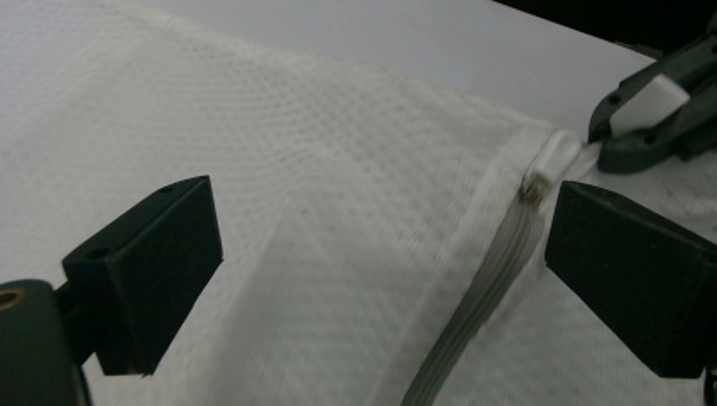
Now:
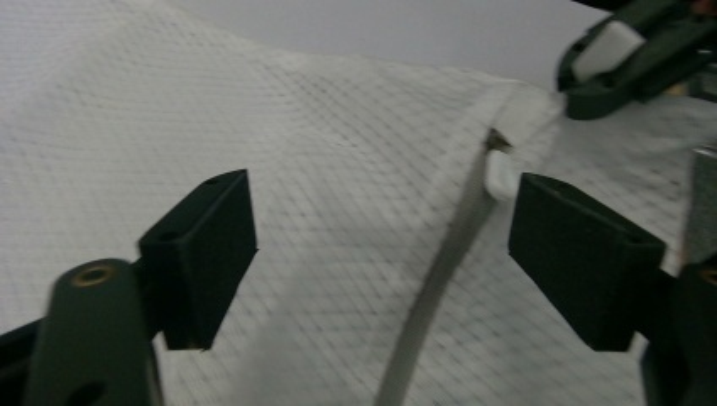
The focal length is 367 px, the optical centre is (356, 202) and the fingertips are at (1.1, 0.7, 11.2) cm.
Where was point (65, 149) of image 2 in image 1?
[74, 167]
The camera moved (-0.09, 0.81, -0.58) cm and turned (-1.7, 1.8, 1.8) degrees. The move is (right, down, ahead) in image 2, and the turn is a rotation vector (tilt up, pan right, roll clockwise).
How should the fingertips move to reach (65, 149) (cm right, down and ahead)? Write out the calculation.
Match in image 1: (74, 167)
Lens distortion: small
With the camera's turn undone = (74, 167) rotated by (1.7, -1.8, -1.8) degrees = (53, 164)
Shift in y = 164 − 149 = 15 px
Pixels from centre = 164 − 202 = -38 px
Depth = (focal length × move down − pixels from centre × move ahead) ÷ shift = (367 × 0.81 − (-38) × (-0.58)) ÷ 15 = (297.27 − 22.04) ÷ 15 = 275.23 ÷ 15 = 18.3 cm
Right of the camera ≈ -14.7 cm
Down from the camera ≈ -2.7 cm
From the fingertips = (right, down, depth) − fingertips = (-14.7, -2.7, 18.3) − (1.1, 0.7, 11.2) = (-15.8, -3.4, 7.1) cm
Would closing now pinch that exact spot? no
